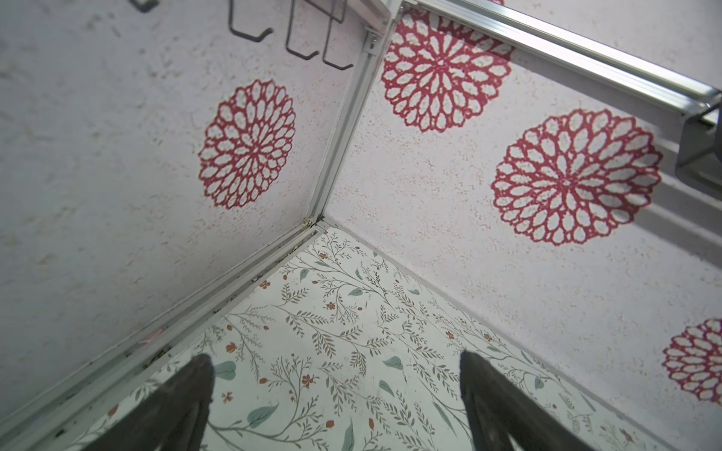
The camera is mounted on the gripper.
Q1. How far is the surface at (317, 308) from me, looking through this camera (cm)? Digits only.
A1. 38.2

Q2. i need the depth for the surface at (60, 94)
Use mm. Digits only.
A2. 157

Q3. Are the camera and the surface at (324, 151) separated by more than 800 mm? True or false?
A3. false

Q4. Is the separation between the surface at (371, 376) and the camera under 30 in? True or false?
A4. true

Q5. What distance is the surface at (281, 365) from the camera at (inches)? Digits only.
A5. 11.9

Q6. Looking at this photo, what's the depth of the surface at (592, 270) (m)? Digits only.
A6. 0.440

